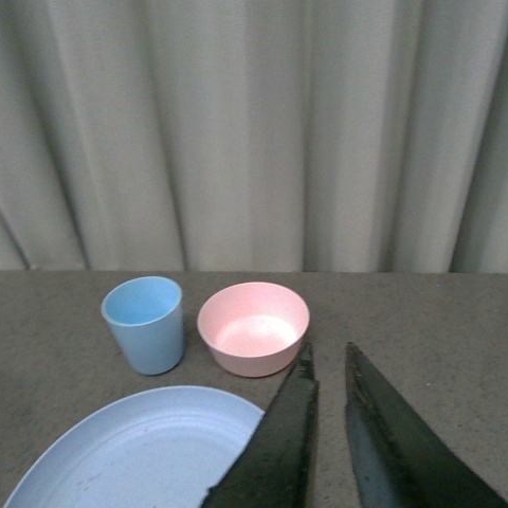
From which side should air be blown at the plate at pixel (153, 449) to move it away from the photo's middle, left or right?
Right.
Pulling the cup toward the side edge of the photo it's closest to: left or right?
Left.
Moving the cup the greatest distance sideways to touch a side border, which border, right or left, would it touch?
Right.
